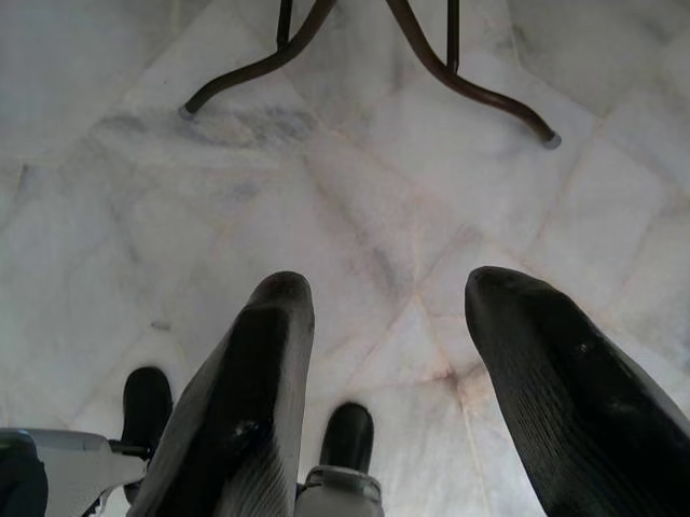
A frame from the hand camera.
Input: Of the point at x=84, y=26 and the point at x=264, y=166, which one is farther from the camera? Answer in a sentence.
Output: Ranking the point at x=264, y=166 and the point at x=84, y=26 by depth, the farther comes out as the point at x=84, y=26.
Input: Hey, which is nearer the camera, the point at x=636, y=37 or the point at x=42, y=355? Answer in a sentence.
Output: Out of the point at x=636, y=37 and the point at x=42, y=355, closest to the camera is the point at x=42, y=355.
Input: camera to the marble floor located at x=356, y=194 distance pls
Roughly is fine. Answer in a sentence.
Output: As far as I can tell, the marble floor located at x=356, y=194 is 71 cm from the camera.
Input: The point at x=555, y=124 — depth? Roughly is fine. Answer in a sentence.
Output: The point at x=555, y=124 has a depth from the camera of 73 cm.
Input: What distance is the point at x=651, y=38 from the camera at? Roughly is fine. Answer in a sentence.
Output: From the viewpoint of this photo, the point at x=651, y=38 is 81 cm away.
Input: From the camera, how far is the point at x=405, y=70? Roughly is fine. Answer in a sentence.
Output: In camera coordinates, the point at x=405, y=70 has a depth of 75 cm.
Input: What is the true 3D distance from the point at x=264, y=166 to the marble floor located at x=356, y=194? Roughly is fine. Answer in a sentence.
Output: Measured point to point, the point at x=264, y=166 and the marble floor located at x=356, y=194 are 16 cm apart.
